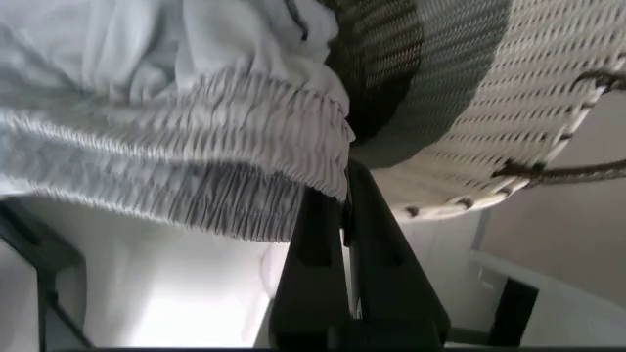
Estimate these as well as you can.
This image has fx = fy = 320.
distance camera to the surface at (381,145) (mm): 452
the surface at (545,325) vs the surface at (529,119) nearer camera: surface at (529,119)
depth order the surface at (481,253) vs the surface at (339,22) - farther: surface at (481,253)
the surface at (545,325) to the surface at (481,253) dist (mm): 232
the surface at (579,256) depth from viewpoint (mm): 723
